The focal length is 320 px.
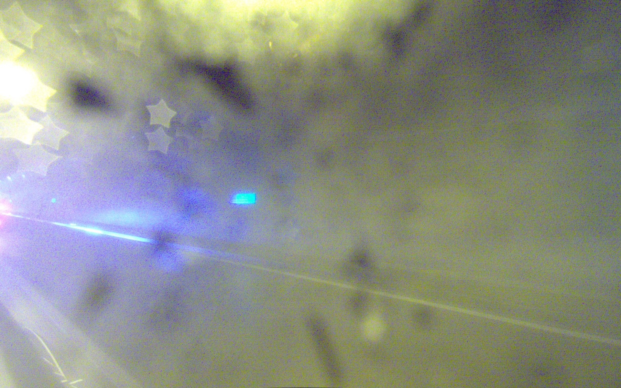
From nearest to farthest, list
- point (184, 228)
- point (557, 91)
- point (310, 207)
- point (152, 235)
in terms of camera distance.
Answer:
point (557, 91), point (310, 207), point (184, 228), point (152, 235)

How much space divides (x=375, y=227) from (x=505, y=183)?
8.14 feet

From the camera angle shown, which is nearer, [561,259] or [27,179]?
[561,259]

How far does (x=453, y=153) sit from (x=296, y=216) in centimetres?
402

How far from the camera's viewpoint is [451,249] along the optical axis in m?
5.70

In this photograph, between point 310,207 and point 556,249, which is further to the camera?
point 310,207

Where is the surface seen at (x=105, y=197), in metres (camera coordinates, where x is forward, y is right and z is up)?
(18.02, -11.15, -0.25)

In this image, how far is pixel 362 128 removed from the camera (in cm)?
705

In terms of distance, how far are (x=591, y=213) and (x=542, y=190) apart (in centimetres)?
65

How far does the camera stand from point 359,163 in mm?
7164

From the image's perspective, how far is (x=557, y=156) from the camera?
15.9ft

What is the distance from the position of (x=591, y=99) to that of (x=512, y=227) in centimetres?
206

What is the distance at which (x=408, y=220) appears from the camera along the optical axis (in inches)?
250

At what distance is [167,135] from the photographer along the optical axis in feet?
41.1

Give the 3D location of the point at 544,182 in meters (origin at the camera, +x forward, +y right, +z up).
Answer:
(4.99, 3.69, 0.16)

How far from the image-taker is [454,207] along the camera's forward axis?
19.1 ft

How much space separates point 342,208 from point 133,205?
1218 cm

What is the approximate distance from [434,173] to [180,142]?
950cm

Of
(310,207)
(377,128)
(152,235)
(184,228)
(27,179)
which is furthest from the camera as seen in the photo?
(27,179)

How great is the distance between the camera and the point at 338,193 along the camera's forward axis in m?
7.54

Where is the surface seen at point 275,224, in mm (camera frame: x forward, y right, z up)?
(8728, -811, -820)

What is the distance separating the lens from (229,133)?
1013 centimetres

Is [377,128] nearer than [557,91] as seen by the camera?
No
